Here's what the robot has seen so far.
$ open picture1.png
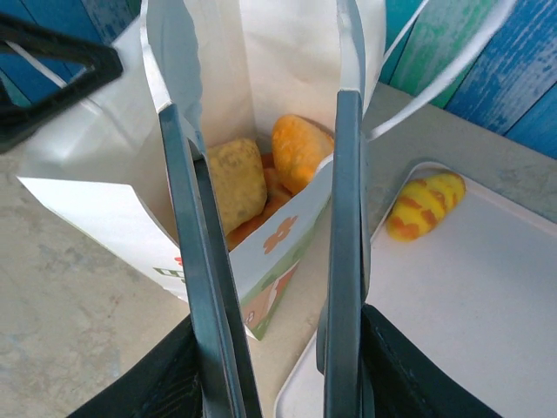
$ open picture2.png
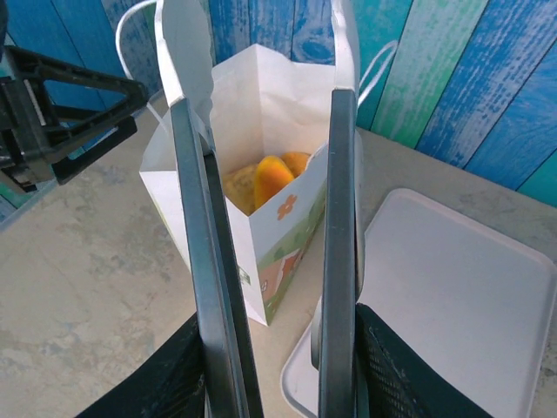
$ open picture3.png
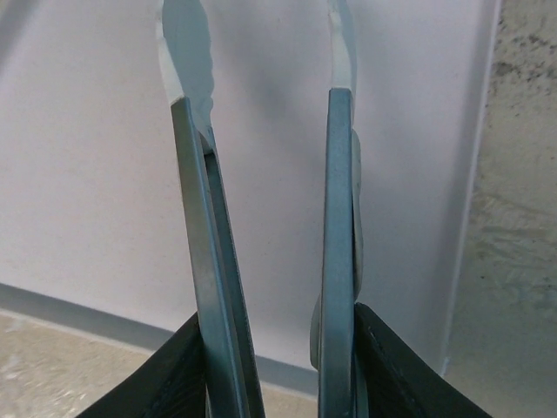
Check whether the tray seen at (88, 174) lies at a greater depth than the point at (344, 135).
Yes.
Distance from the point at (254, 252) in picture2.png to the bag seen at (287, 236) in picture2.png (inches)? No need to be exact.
Approximately 2 inches.
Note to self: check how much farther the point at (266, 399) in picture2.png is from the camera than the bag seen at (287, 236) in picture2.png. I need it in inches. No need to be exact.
Approximately 3 inches.
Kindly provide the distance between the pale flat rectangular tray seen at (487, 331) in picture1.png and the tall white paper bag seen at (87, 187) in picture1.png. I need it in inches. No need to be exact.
Approximately 17 inches.
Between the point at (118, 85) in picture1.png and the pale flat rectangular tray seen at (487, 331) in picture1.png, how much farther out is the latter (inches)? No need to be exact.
Approximately 7 inches.
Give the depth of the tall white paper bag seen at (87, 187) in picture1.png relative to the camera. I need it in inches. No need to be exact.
Approximately 6 inches.
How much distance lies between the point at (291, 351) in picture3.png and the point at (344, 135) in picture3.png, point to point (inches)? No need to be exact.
Approximately 5 inches.
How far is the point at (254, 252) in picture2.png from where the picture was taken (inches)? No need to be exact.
Approximately 11 inches.
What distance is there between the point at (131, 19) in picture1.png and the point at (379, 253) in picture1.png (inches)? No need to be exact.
Approximately 24 inches.
